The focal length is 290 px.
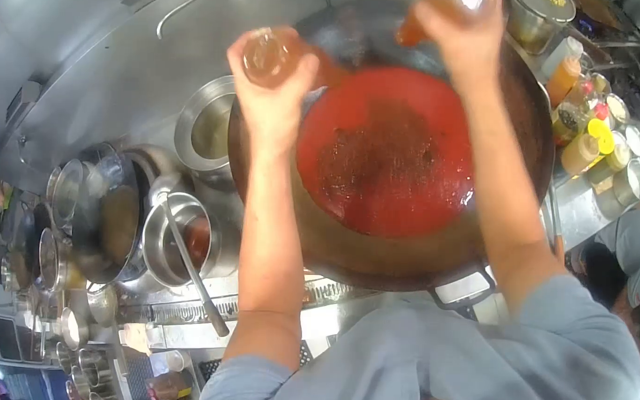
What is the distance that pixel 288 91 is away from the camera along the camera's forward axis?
274 mm

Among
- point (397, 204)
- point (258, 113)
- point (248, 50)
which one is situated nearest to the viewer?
point (248, 50)

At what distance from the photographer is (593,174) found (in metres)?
0.561

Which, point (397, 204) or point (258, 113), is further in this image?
point (397, 204)

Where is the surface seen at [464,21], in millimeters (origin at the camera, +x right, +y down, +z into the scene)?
(133, -165, 203)

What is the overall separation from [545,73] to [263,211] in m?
0.955

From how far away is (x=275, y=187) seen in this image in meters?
0.333

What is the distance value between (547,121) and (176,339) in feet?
3.675

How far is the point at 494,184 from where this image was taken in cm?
28.4

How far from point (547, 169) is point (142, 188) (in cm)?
102.2

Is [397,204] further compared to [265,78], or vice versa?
[397,204]

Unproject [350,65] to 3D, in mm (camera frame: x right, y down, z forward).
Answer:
(73, -338, 665)

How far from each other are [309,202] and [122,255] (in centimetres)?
66.7

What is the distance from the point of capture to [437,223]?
0.539m

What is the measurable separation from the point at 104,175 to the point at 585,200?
5.175ft

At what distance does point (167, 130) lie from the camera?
1139 millimetres

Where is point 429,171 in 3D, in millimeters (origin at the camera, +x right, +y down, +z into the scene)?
(234, -60, 581)

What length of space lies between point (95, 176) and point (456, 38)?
3.760ft

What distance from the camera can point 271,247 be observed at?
1.092ft

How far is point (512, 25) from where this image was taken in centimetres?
68.6

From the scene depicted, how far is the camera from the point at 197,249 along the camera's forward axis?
2.733ft

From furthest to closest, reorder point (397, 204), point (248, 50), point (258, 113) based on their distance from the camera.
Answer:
point (397, 204)
point (258, 113)
point (248, 50)

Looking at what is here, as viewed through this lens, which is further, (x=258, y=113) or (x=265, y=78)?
(x=258, y=113)
